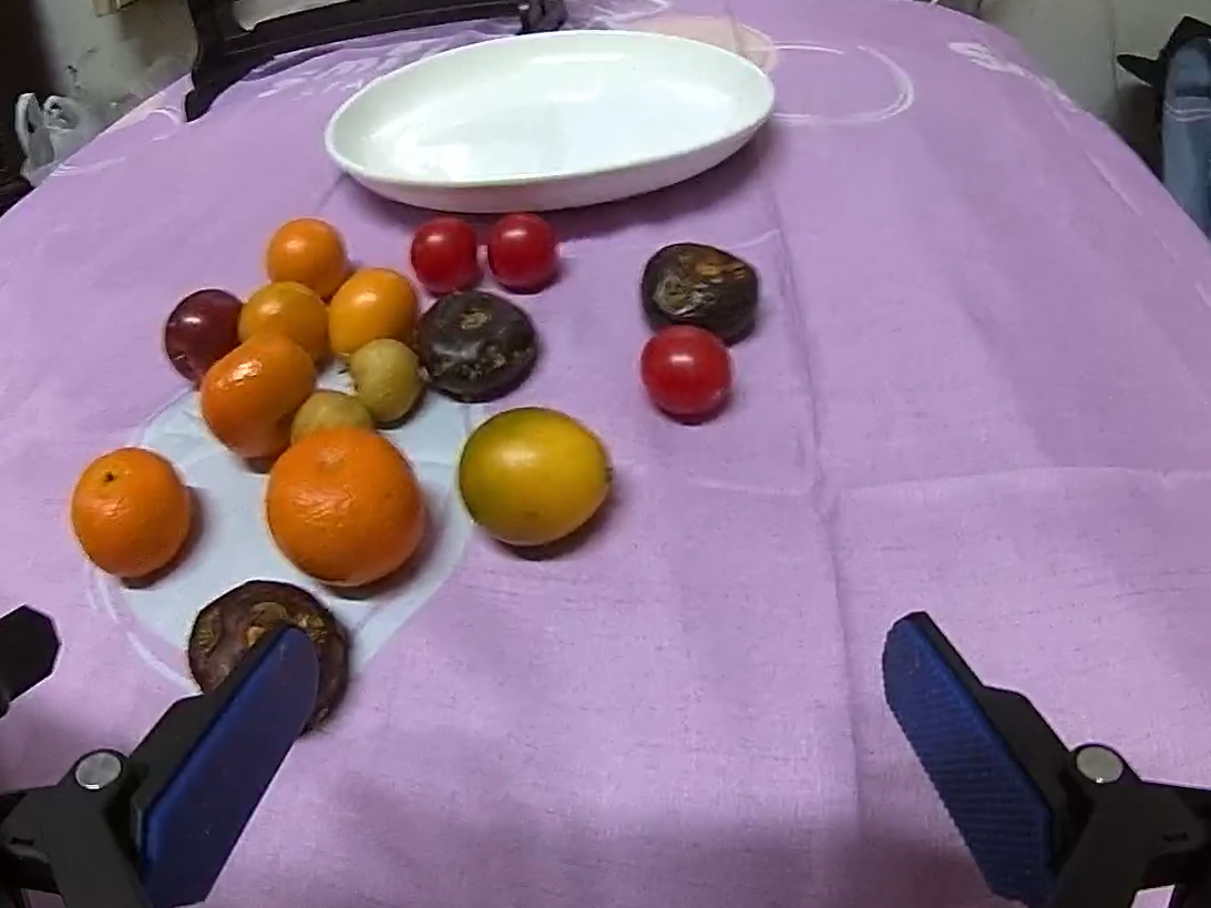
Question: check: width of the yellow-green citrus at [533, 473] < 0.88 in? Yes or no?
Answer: No.

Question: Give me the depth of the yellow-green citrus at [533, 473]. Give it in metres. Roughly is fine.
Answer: 0.17

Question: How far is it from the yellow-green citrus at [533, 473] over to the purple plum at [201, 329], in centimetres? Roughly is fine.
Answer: 16

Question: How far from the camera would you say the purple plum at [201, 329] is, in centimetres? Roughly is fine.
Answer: 23

